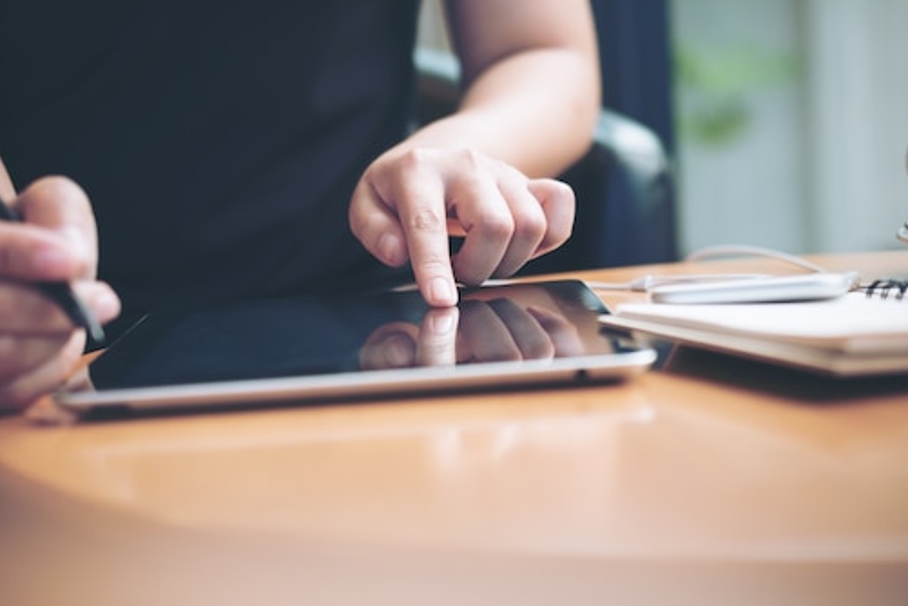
Give an estimate of the overall length of the tablet.
=> ~23.5cm
Estimate the camera's range to the tablet.
=> ~52.8cm
